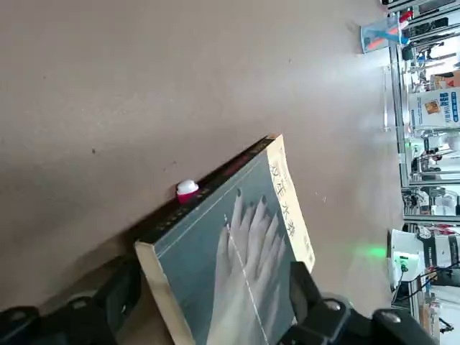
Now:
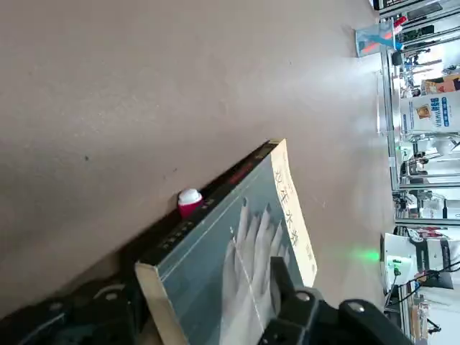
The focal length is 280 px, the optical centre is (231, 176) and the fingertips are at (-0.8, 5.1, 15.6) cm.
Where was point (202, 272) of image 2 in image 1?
[196, 253]
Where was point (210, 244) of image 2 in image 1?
[204, 229]
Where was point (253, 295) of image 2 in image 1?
[247, 278]
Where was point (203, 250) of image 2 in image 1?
[198, 233]
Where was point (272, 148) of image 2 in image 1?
[269, 143]
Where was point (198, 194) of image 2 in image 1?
[194, 185]
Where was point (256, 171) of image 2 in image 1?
[252, 164]
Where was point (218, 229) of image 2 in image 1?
[212, 216]
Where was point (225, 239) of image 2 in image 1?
[219, 225]
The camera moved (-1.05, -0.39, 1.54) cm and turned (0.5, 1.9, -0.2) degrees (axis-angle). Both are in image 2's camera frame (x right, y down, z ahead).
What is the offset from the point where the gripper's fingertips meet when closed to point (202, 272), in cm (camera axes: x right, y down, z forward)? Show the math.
In image 1: (196, 253)
Lens distortion: small
Corrected for the turn = (196, 253) rotated by (-0.5, -1.9, 0.2) degrees = (186, 256)
Parallax in x = 186 − 202 = -16 px
Pixels from centre = 186 − 231 = -45 px
Depth = (focal length × move right − pixels from centre × move ahead) ÷ parallax = (280 × (-1.05) − (-45) × 1.54) ÷ (-16) = (-294 − (-69.3)) ÷ (-16) = -224.7 ÷ (-16) = 14.0 cm
Right of the camera = (x − centre x) × depth ÷ focal length = (202 − 231) × 14.0 ÷ 280 = -1.4 cm
Down from the camera = (y − centre y) × depth ÷ focal length = (272 − 176) × 14.0 ÷ 280 = 4.8 cm
Offset = (right, down, depth) − fingertips = (-1.4, 4.8, 14.0) − (-0.8, 5.1, 15.6) = (-0.6, -0.3, -1.6) cm
Between the fingers? yes
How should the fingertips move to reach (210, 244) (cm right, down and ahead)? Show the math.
In image 1: (204, 229)
Lens distortion: small
Corrected for the turn = (204, 229) rotated by (-0.5, -1.9, 0.2) degrees = (194, 232)
Parallax in x = 194 − 210 = -16 px
Pixels from centre = 194 − 231 = -37 px
Depth = (focal length × move right − pixels from centre × move ahead) ÷ parallax = (280 × (-1.05) − (-37) × 1.54) ÷ (-16) = (-294 − (-56.98)) ÷ (-16) = -237.02 ÷ (-16) = 14.8 cm
Right of the camera = (x − centre x) × depth ÷ focal length = (210 − 231) × 14.8 ÷ 280 = -1.1 cm
Down from the camera = (y − centre y) × depth ÷ focal length = (244 − 176) × 14.8 ÷ 280 = 3.6 cm
Offset = (right, down, depth) − fingertips = (-1.1, 3.6, 14.8) − (-0.8, 5.1, 15.6) = (-0.3, -1.5, -0.8) cm
Between the fingers? maybe
